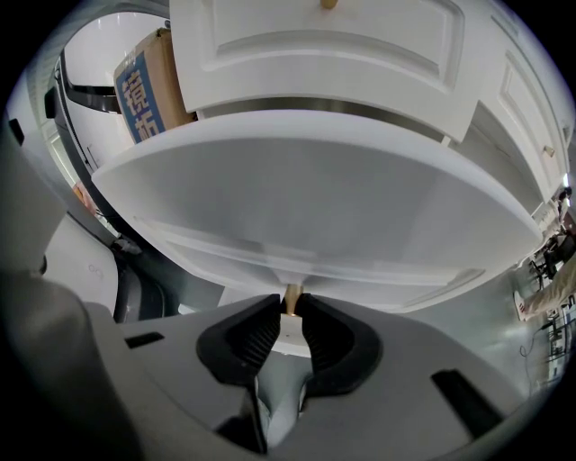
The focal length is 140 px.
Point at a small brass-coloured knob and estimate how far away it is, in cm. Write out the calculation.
Position in the image: (289, 298)
Opposite edges: (286, 313), (296, 285)
Span in the image = sqrt((296 - 286)^2 + (313 - 285)^2) = 30 px
Actual span ≈ 2.1 cm
Distance = focal length * actual span / span in the image = 140 * 2.1 / 30 = 9.8 cm
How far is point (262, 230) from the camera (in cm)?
6.5
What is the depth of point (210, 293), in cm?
44.8
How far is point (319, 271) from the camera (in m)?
0.080
